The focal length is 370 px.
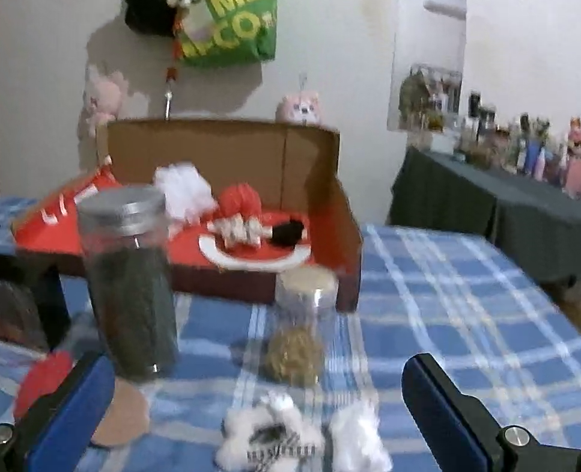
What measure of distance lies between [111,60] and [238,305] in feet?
4.430

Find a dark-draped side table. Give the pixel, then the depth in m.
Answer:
(530, 218), 0.755 m

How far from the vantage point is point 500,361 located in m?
0.279

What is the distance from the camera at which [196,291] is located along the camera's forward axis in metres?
0.326

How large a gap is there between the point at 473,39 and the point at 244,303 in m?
1.458

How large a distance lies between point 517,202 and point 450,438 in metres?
0.843

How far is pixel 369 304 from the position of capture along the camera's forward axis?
1.173ft

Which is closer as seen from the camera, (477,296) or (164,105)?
(477,296)

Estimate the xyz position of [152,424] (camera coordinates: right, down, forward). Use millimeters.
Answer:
(-84, 118, 199)

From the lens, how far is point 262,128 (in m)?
0.531

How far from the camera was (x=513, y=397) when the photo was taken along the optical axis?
0.772 feet

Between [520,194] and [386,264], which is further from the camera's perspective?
[520,194]

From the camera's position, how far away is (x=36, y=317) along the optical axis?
0.223 metres

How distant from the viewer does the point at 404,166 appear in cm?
138.9

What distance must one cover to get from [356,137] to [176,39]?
744 mm

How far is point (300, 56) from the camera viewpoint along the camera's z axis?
125.7 cm

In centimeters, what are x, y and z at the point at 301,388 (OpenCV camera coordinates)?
(0.9, 10.6, 24.4)

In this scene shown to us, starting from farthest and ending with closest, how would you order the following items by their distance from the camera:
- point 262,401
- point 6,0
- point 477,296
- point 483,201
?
point 6,0 → point 483,201 → point 477,296 → point 262,401

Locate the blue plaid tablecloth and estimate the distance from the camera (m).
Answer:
(440, 302), 0.373 m
